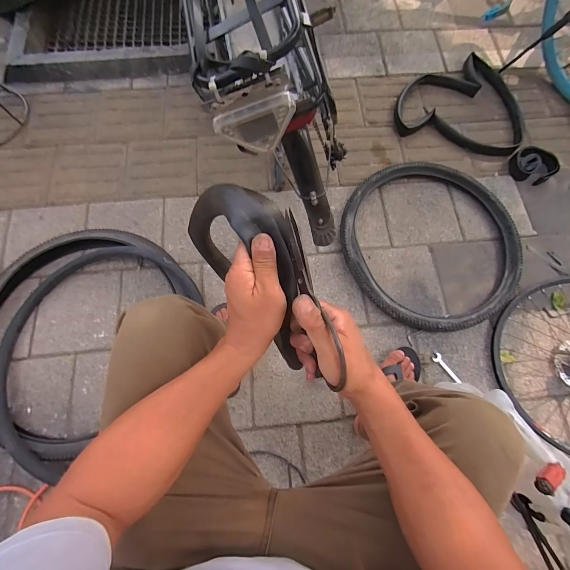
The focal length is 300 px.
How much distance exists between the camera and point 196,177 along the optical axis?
104.5 cm

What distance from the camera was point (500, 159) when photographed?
1.091 meters

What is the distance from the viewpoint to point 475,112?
115.7 centimetres

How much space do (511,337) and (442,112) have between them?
0.868 m

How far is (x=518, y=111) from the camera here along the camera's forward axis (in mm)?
1128

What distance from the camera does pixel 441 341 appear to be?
0.924 meters

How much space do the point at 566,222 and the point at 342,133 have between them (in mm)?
809

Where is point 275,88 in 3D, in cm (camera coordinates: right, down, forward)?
(-1.2, -25.4, 39.1)

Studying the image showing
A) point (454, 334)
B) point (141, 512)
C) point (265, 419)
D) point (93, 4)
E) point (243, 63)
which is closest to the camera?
point (141, 512)

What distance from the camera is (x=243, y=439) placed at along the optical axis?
2.711ft

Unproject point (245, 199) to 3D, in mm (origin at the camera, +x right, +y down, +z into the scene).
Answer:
(-47, -102, 361)

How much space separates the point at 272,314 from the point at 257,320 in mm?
18

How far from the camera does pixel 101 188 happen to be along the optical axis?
1011mm

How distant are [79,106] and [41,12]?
48.0 centimetres

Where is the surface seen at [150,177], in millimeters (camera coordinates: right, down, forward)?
(-456, -364, 1029)

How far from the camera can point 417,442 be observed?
326mm

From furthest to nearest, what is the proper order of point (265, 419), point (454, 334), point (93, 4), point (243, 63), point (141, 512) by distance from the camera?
point (93, 4)
point (454, 334)
point (265, 419)
point (243, 63)
point (141, 512)

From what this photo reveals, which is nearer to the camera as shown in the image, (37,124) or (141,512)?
(141,512)

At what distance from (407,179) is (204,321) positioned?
0.940 metres

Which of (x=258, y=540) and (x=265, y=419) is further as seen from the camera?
(x=265, y=419)

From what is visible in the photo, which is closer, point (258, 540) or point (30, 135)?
point (258, 540)

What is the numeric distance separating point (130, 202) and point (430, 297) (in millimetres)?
1015

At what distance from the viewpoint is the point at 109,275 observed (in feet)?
3.085
